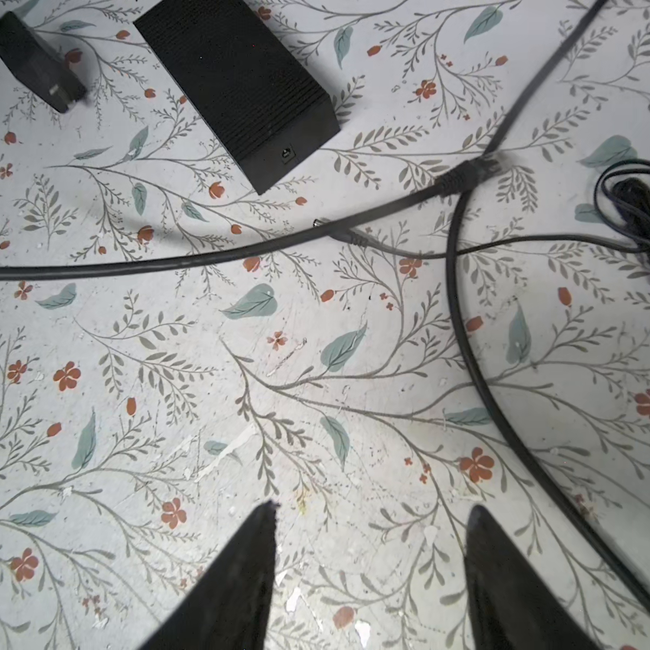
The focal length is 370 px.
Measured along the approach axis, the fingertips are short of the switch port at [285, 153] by 181 mm.
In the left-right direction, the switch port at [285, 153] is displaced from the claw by 49 mm to the left.
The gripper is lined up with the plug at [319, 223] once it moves 28 mm to the left and 36 mm up.
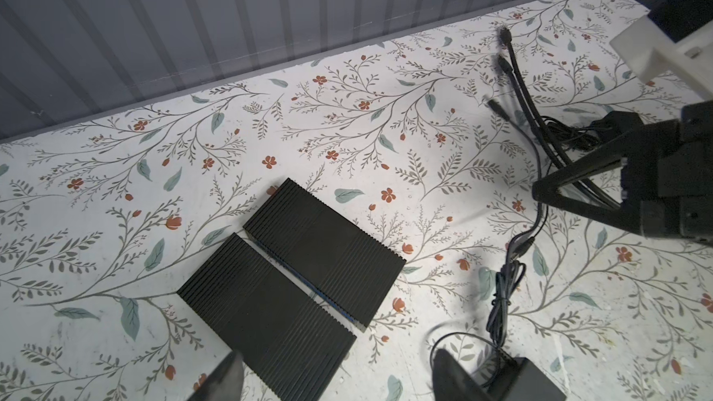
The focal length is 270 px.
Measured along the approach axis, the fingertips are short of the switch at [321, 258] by 136 mm.
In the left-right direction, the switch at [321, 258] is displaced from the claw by 11 mm to the left.
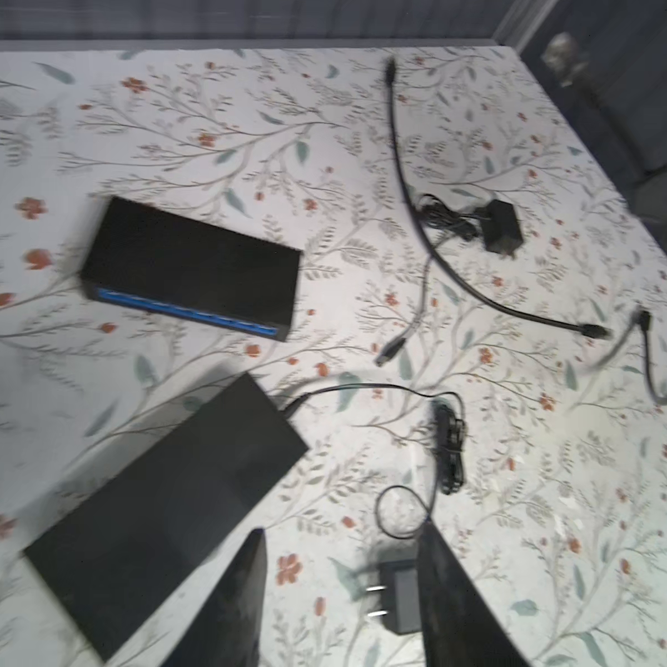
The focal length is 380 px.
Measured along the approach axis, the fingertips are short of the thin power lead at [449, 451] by 163 mm.
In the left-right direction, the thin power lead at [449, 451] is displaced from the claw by 87 mm to the right.
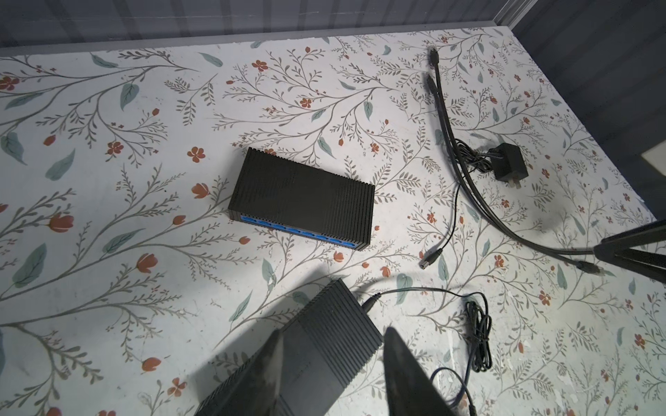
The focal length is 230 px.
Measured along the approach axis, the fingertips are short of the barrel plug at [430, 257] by 159 mm.
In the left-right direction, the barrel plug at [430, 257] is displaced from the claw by 118 mm to the right.
